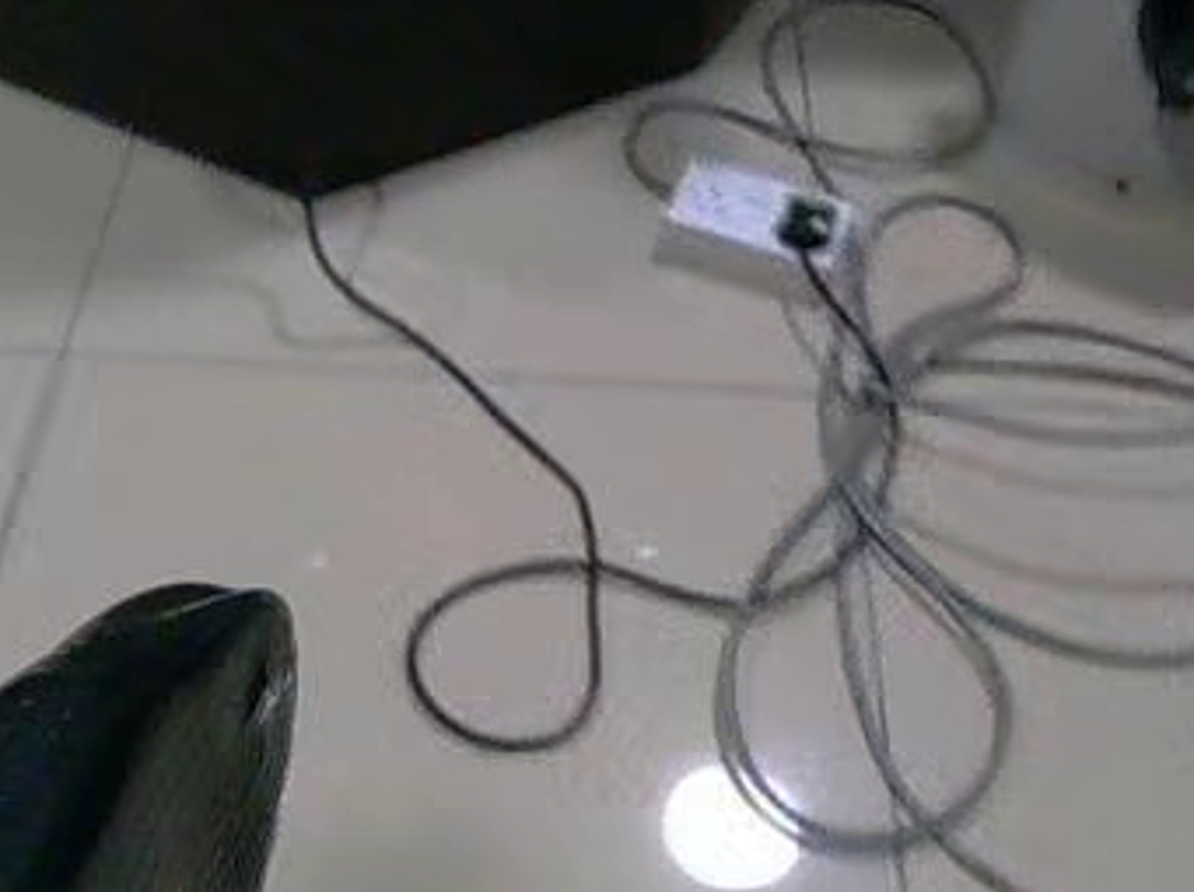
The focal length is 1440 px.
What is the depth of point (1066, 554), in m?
0.964
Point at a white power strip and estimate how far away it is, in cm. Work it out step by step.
Pixel: (747, 229)
Endpoints: (669, 204), (846, 257)
Size in pixels = √((846 - 669)² + (257 - 204)²) = 185 px
Real size ≈ 14.0 cm
Distance from the camera = focal length · real size / size in pixels = 1440 · 14.0 / 185 = 109.0 cm
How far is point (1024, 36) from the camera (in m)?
1.179
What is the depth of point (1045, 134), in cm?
119.1
